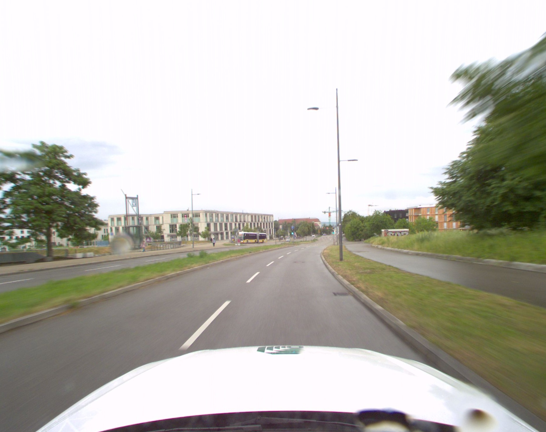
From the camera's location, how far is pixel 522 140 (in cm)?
282

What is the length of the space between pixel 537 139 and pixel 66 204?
3163cm

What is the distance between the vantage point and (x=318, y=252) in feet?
96.7

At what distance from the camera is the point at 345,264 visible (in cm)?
1460

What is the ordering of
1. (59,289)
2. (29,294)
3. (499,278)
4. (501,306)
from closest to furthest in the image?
(501,306) < (29,294) < (59,289) < (499,278)

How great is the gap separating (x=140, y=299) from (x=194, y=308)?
1.87 meters

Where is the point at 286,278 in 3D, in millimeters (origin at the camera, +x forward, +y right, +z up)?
(10654, 520, -2380)

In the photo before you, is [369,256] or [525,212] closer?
[525,212]

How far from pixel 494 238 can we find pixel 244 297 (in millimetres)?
13482

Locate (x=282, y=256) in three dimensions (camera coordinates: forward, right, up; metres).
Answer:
(24.12, 0.81, -3.51)

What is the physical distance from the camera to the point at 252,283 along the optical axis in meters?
9.63

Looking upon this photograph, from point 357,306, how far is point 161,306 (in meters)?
4.57

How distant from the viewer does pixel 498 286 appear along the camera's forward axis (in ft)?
22.9

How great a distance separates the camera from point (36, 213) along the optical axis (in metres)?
23.9

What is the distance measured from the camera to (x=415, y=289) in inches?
281

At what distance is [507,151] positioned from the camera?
2.42 meters

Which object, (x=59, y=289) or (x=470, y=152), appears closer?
(x=470, y=152)

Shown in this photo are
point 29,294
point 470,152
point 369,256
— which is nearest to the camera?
point 470,152

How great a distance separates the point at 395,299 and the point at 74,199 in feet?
96.7

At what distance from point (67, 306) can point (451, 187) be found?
16330 mm

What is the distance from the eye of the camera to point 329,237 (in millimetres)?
75646

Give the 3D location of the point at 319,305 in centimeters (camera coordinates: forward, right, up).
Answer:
(638, 107, -205)

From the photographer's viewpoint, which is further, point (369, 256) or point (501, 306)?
point (369, 256)
